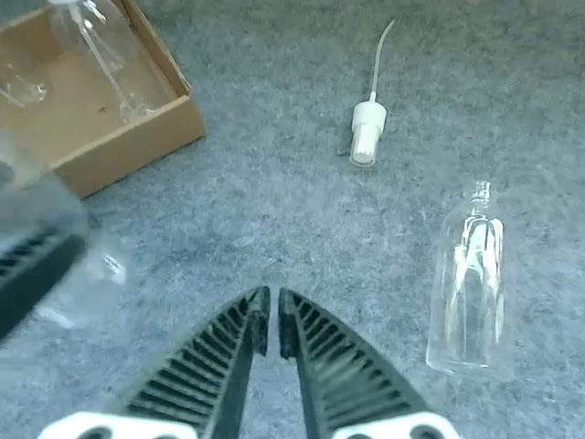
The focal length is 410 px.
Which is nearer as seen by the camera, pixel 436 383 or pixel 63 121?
pixel 436 383

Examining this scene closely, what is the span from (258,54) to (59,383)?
0.890 feet

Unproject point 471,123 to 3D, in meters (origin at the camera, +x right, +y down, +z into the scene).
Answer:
(0.121, -0.069, 0.296)

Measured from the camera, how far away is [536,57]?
318 mm

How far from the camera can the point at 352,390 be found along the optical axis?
0.087 meters

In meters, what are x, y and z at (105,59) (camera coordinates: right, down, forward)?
(-0.122, -0.099, 0.256)

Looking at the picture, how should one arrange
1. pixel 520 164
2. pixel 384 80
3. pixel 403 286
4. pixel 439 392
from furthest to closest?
pixel 384 80 → pixel 520 164 → pixel 403 286 → pixel 439 392

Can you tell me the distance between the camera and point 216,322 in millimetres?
109

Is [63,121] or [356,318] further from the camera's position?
[63,121]

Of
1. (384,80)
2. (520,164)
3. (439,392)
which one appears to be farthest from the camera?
(384,80)

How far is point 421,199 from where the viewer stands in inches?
10.72

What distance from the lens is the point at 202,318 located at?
0.812ft

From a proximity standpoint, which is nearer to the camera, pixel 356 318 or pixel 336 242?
pixel 356 318

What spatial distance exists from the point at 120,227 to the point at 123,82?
13.0cm

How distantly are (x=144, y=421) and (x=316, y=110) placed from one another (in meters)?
0.268

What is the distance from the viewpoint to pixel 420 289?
0.247 m

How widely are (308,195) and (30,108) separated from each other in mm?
238

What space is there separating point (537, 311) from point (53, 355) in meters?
0.282

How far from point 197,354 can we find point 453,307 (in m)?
0.185

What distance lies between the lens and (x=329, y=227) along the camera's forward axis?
268 mm

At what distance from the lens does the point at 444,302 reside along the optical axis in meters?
0.243

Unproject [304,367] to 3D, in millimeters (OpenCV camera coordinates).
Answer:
(1, 34, 95)

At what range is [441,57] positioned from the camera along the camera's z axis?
32.4cm
